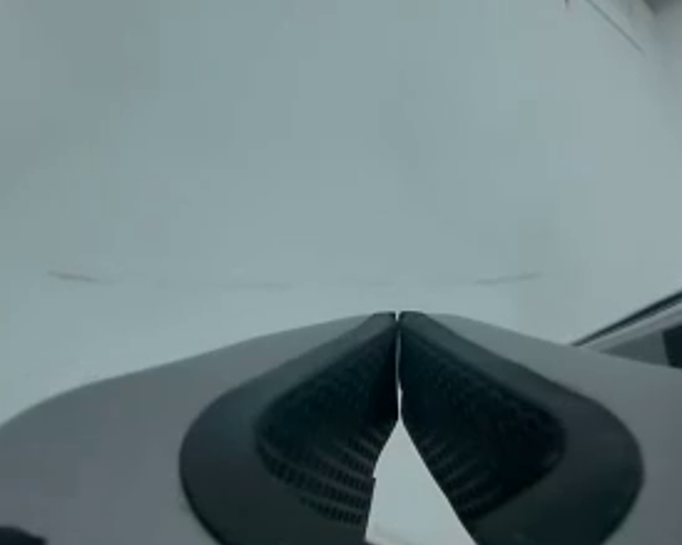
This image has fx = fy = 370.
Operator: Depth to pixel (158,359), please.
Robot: 20.8 inches
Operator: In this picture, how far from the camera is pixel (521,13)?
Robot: 32.4 inches
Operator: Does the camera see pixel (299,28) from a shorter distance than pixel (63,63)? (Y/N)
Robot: N
